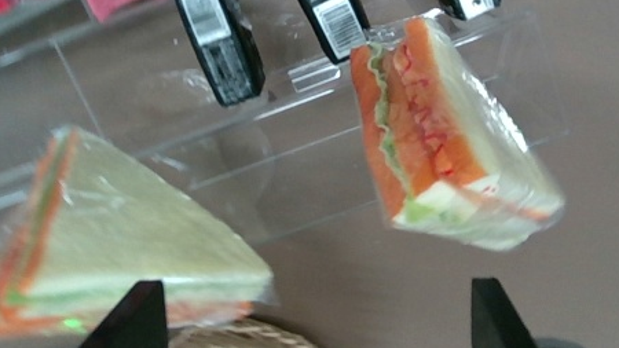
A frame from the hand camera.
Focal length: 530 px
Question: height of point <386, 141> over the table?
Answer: It's 22.3 centimeters up.

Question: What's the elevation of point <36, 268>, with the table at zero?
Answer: Its height is 25.6 centimeters.

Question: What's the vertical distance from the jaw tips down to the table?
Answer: The drop is 30.3 centimeters.

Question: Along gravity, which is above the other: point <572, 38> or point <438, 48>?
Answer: It's point <438, 48>.

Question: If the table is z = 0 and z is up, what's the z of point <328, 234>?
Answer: It's 0.0 centimeters up.

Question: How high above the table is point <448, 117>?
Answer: It's 23.6 centimeters up.

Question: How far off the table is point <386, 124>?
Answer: Its height is 21.3 centimeters.

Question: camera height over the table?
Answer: The camera is at 44.1 centimeters.

